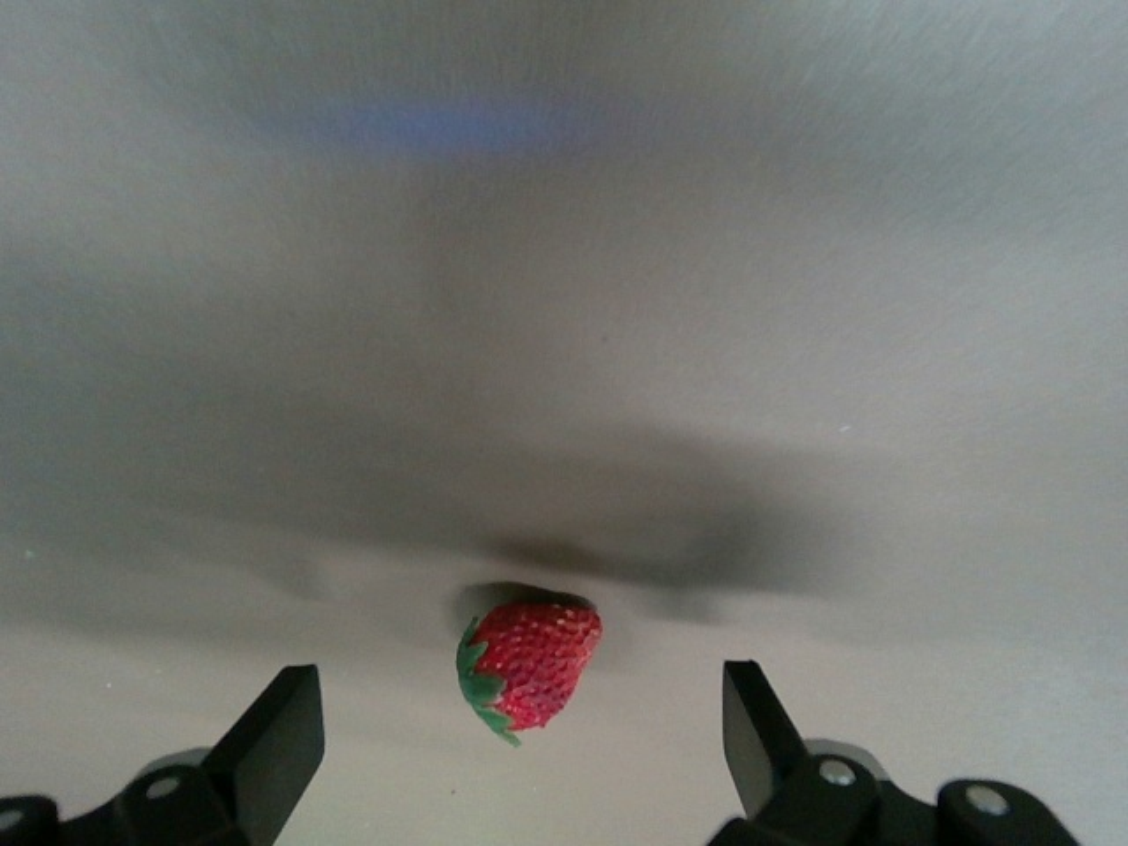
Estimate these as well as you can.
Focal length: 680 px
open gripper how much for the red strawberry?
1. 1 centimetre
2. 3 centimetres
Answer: 2
